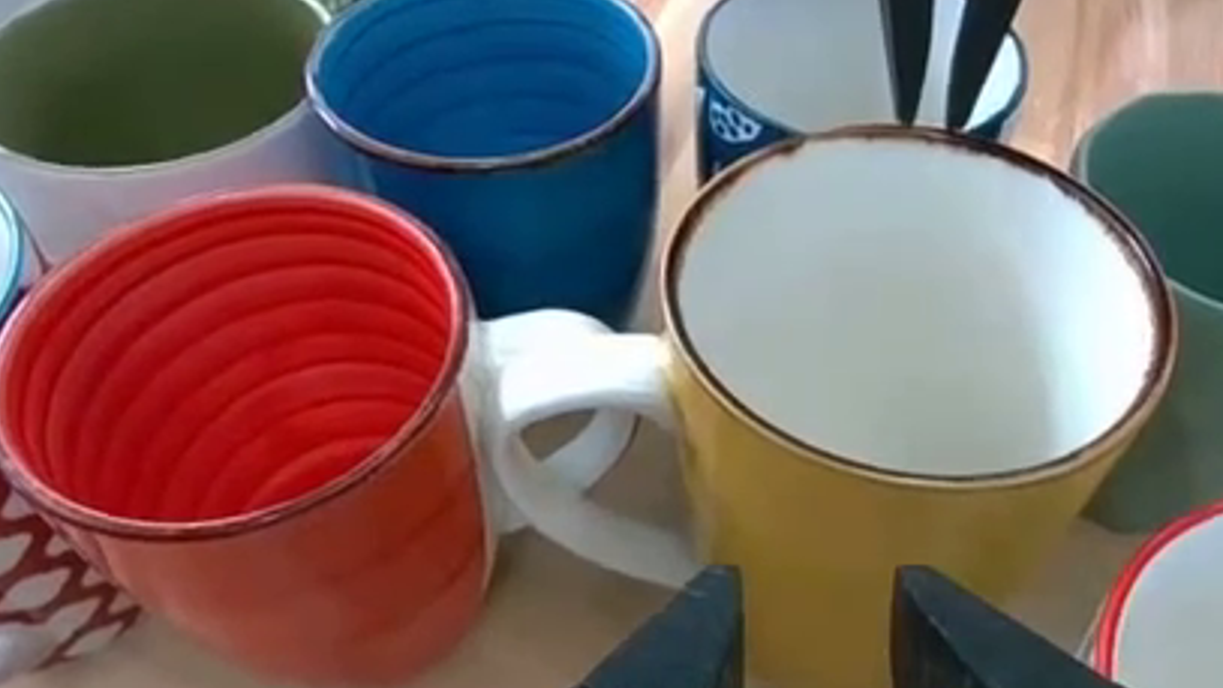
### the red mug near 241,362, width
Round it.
0.10 metres

